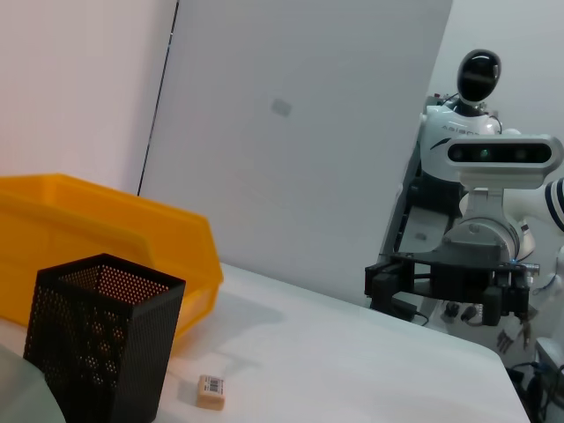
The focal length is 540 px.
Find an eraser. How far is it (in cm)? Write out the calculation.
Position in the image: (210, 387)
Opposite edges: (197, 392), (223, 393)
Size in pixels = sqrt((223 - 197)**2 + (393 - 392)**2) = 26 px
Actual size ~ 2.2 cm
Distance from the camera = focal length * actual size / size in pixels = 540 * 2.2 / 26 = 45.7 cm
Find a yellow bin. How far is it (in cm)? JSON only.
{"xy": [59, 219], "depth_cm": 46.0}
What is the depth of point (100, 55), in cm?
70.9
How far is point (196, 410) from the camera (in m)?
0.438
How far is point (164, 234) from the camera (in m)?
0.578
